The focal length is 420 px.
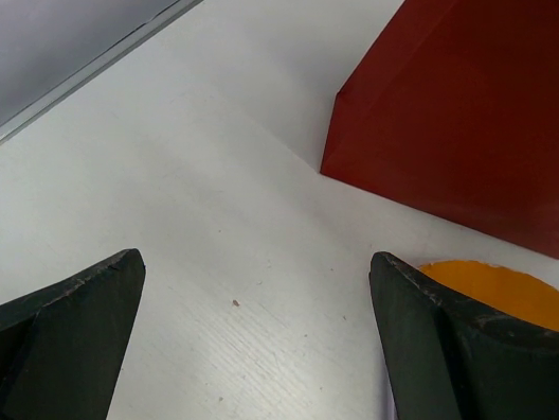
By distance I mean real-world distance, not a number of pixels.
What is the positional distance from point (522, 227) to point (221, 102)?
348 mm

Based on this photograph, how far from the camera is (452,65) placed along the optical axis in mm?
288

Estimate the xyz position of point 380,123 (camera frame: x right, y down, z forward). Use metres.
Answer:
(0.086, -0.073, 0.356)

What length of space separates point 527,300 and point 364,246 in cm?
16.5

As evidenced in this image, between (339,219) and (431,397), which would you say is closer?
(431,397)

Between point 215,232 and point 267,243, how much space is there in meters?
0.051

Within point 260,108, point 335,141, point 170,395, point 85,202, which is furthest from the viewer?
point 260,108

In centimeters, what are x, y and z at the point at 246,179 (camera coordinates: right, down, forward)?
(-3.4, -3.0, 41.8)

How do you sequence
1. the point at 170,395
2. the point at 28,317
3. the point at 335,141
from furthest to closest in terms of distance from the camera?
the point at 335,141, the point at 170,395, the point at 28,317

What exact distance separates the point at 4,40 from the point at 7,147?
3.56 inches

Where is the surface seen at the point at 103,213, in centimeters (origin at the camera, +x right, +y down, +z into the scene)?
(-15.7, 0.3, 36.6)

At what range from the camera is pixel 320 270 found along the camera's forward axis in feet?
1.334

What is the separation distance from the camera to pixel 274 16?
0.506 metres

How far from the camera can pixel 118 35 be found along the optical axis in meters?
0.453

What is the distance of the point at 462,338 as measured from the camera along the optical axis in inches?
3.08

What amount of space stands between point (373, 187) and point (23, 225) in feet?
1.095

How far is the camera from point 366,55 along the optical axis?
0.406 meters

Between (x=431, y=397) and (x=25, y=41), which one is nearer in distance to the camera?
(x=431, y=397)

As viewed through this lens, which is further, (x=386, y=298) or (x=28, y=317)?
(x=386, y=298)

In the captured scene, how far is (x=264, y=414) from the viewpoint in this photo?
347mm

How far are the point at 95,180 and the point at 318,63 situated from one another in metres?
0.289

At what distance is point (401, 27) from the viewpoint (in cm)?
33.2

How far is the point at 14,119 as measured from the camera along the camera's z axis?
387 mm
